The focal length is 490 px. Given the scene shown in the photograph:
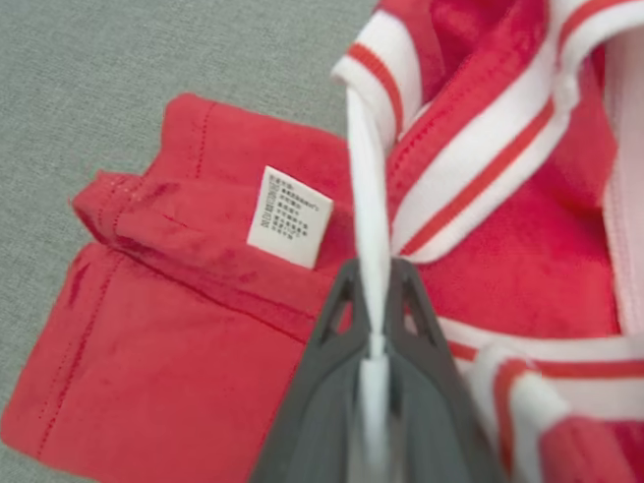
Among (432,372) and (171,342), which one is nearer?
(432,372)

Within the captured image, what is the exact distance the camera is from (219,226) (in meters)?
0.178

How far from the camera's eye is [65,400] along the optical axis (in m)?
0.185

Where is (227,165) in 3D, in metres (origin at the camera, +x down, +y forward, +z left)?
(-0.031, 0.201, 0.038)

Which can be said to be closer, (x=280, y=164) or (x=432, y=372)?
(x=432, y=372)

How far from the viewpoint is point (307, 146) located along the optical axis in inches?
7.82

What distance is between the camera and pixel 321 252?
0.170 metres

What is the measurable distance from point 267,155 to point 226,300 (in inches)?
2.39

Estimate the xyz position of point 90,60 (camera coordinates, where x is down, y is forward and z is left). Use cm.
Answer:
(-9.1, 25.5, 11.5)

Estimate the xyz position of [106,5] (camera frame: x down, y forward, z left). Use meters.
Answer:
(-0.127, 0.271, 0.115)

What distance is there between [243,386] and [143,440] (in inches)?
1.56

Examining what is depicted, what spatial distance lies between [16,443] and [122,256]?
0.078 meters

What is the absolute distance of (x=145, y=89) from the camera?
241mm

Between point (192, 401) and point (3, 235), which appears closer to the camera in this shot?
point (192, 401)

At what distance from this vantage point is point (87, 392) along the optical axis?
0.605 ft

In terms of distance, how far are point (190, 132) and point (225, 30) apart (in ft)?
0.238

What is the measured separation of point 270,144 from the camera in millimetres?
201

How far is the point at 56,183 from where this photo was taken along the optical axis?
0.751 feet

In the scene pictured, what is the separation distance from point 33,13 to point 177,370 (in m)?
0.223

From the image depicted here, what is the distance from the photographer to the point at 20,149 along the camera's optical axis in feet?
0.790

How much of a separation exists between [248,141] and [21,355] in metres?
0.125

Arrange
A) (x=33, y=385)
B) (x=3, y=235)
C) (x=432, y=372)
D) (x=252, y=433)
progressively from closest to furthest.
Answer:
(x=432, y=372), (x=252, y=433), (x=33, y=385), (x=3, y=235)

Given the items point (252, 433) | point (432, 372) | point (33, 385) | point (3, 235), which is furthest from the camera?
point (3, 235)
